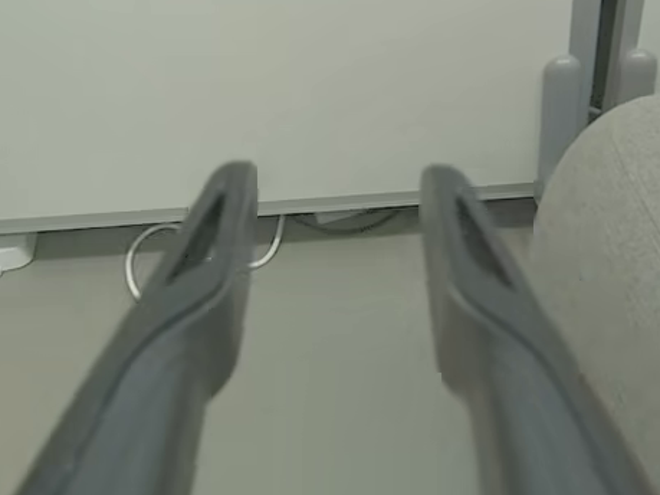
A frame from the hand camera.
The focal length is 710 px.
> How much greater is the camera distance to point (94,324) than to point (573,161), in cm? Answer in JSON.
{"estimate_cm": 37.6}
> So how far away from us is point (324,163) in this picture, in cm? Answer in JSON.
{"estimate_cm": 81.8}
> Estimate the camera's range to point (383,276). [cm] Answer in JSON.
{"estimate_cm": 85.4}
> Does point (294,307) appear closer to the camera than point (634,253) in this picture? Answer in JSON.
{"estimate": false}
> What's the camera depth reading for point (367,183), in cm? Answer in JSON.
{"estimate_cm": 83.5}
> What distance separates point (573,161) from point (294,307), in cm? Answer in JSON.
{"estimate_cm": 43.7}
